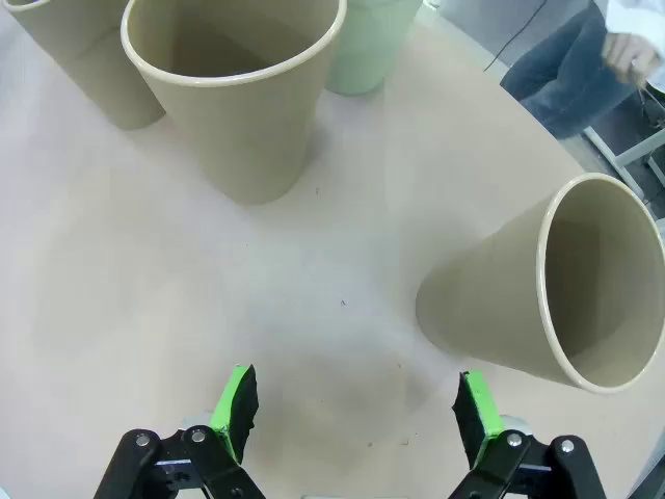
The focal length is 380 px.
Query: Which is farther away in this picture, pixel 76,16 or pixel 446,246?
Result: Pixel 446,246
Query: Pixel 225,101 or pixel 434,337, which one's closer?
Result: Pixel 225,101
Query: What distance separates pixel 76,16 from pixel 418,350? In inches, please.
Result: 11.7 inches
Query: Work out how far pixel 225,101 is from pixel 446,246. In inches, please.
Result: 8.1 inches
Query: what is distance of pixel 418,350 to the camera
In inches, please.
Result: 10.2 inches
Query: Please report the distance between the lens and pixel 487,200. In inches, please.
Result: 11.2 inches
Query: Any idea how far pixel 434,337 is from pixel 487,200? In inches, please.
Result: 4.9 inches
